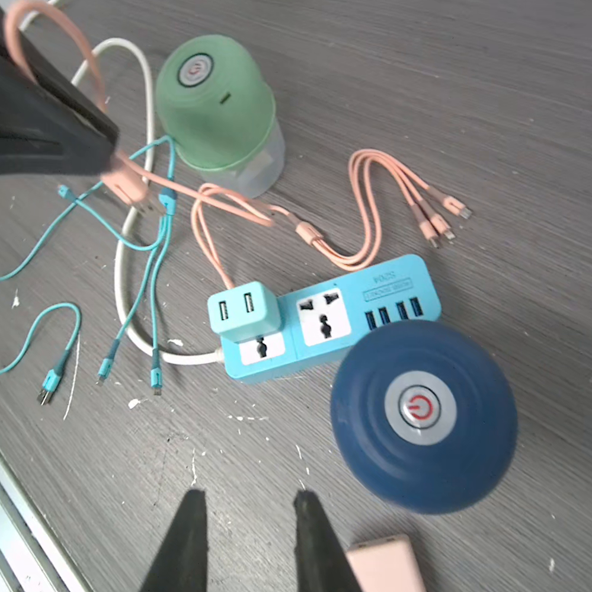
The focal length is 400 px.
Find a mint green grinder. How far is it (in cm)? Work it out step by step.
Position in the image: (213, 90)
Edge pixels: (175, 143), (272, 92)
Apparent size = √((272 - 175)² + (143 - 92)²) = 110 px
Actual size ≈ 8.3 cm
Depth = focal length × actual size / apparent size = 400 × 8.3 / 110 = 30.2 cm
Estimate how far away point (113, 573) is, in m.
0.308
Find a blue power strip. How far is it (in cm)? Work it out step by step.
Position in the image: (331, 312)
Edge pixels: (223, 356), (433, 286)
Apparent size = √((433 - 223)² + (356 - 286)²) = 221 px
Actual size ≈ 15.7 cm
Depth = focal length × actual size / apparent size = 400 × 15.7 / 221 = 28.4 cm
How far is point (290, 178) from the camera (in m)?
0.369
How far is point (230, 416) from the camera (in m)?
0.317
